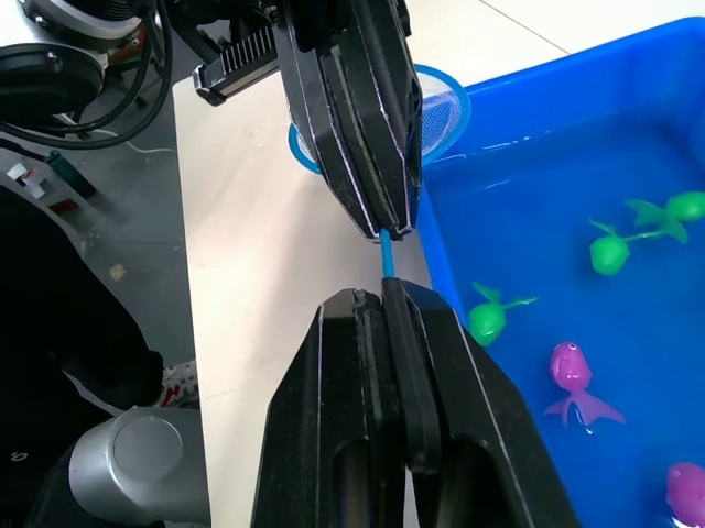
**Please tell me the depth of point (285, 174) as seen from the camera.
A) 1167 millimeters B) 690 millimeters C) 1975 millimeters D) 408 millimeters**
D

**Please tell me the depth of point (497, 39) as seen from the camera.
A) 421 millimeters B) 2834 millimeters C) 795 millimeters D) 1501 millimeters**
A

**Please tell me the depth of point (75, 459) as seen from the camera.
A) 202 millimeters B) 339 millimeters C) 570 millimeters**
B

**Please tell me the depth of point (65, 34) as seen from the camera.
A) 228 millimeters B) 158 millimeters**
A

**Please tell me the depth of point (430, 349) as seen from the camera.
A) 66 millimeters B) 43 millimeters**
A

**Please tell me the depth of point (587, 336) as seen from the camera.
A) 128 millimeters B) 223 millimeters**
B

